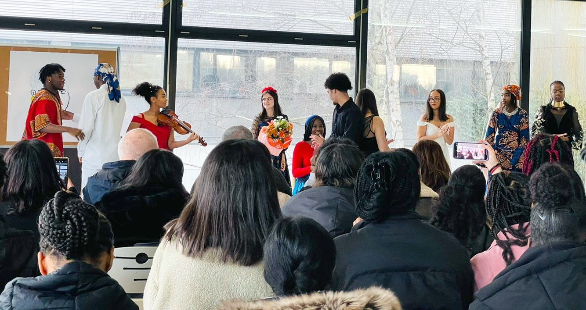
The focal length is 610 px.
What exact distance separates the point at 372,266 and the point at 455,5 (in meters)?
6.62

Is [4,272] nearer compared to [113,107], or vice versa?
[4,272]

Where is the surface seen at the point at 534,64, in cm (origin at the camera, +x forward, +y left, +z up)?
(802, -315, 119)

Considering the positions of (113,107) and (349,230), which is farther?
(113,107)

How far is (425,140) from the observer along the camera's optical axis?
3.96m

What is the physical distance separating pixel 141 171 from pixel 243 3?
4.69 metres

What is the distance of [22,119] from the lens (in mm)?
6473

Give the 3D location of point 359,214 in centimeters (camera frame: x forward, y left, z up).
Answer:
(204, -22, -20)

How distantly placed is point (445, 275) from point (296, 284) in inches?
27.8

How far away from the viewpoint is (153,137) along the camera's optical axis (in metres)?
3.80

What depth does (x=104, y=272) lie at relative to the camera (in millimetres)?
1786

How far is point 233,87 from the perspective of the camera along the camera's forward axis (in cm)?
728

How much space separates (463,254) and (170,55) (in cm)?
552

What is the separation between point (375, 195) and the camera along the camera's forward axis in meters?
1.99

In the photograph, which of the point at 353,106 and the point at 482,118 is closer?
the point at 353,106

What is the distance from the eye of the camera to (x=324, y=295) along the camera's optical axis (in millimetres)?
1200

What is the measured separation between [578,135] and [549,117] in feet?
1.35

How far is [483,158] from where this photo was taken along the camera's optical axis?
439cm

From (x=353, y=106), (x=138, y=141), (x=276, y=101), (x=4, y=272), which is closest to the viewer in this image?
(x=4, y=272)

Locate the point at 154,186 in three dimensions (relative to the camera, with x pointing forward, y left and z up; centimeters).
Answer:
(292, 66, -15)

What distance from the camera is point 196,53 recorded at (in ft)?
23.4

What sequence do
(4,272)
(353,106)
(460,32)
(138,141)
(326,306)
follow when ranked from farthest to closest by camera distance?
(460,32), (353,106), (138,141), (4,272), (326,306)

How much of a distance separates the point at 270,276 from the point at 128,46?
591 centimetres
